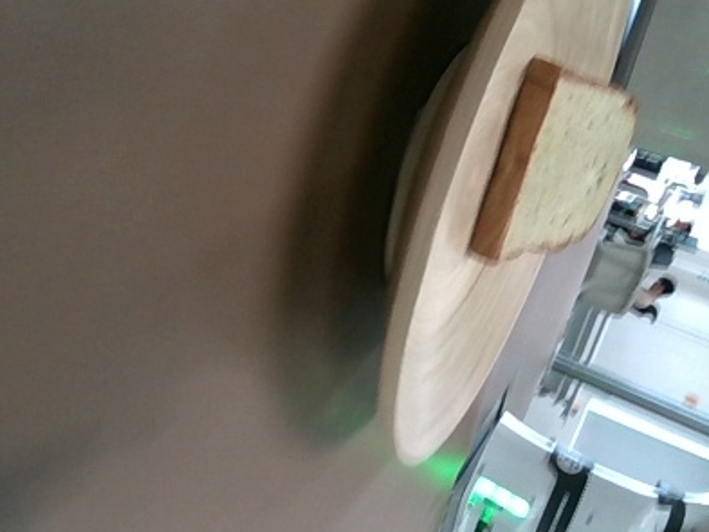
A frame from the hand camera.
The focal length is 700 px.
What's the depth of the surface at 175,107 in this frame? 17.1 cm.
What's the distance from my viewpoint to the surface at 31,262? 14.9 cm.
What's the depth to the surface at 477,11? 32.6 cm.
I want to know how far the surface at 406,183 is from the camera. 28.0 cm.
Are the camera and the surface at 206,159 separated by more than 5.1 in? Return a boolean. True
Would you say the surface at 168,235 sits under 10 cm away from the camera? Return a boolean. False
